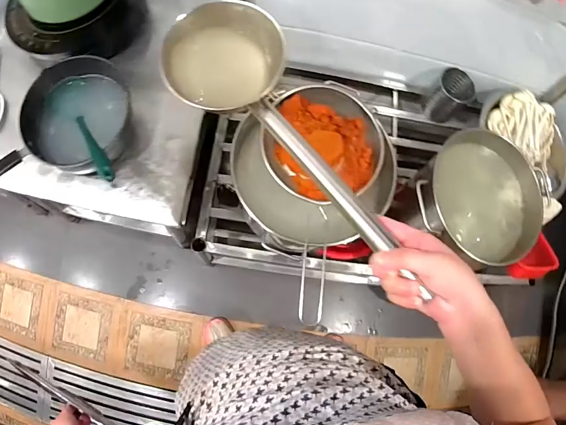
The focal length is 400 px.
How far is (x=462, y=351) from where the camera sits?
0.353m

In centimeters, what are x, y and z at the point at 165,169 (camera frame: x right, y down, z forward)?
(-20.7, -7.4, 68.3)

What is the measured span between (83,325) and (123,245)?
0.345 meters

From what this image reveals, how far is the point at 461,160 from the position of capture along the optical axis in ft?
2.788

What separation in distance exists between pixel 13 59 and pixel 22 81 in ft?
0.246

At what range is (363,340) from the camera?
1428 mm

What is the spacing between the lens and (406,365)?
143.6 centimetres

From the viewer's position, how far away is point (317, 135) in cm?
84.9

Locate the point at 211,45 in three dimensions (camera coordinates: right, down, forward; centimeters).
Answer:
(-9.1, -21.0, 47.2)

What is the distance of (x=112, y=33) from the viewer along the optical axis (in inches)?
27.08

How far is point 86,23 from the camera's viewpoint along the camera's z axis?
0.637 metres

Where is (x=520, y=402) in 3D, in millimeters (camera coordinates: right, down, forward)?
(248, 209, 333)

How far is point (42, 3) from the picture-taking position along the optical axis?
59.8 centimetres

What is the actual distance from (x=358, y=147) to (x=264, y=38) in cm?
47.1

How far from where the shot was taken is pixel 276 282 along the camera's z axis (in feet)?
4.754

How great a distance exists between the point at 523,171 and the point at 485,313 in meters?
0.667
